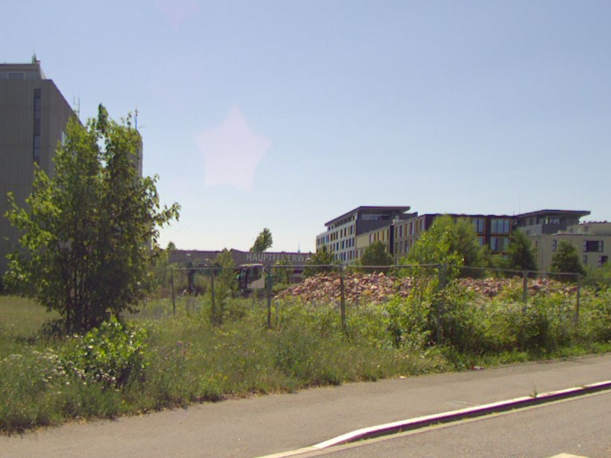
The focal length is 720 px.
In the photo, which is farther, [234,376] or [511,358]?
[511,358]

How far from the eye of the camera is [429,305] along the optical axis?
1516 centimetres

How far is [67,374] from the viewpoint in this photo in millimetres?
8194

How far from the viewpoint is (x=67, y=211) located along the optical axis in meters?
15.5

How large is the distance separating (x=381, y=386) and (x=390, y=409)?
2096 millimetres

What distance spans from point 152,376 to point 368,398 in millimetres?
2975

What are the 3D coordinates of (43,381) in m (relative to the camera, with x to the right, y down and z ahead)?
(-3.00, 1.67, 7.79)

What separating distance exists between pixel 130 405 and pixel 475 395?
5106 millimetres

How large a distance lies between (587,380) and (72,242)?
10.4 meters

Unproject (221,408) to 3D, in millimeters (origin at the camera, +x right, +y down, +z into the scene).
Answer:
(-1017, 2090, 8535)

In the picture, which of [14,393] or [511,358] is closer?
[14,393]

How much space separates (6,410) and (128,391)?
169 centimetres

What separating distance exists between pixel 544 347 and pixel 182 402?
11.5m

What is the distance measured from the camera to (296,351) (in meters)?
11.3

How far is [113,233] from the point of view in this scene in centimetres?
1674

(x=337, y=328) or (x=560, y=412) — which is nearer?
(x=560, y=412)

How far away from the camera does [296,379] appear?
10.3 metres

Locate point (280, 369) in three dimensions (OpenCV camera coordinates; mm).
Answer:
(-377, 2045, 10822)

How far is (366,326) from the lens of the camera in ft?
56.0

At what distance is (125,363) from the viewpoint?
28.5 ft

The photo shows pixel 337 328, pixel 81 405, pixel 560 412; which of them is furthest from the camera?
pixel 337 328

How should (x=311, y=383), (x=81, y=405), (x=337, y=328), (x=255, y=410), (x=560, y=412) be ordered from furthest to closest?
(x=337, y=328) → (x=311, y=383) → (x=560, y=412) → (x=255, y=410) → (x=81, y=405)

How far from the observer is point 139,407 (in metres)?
8.05
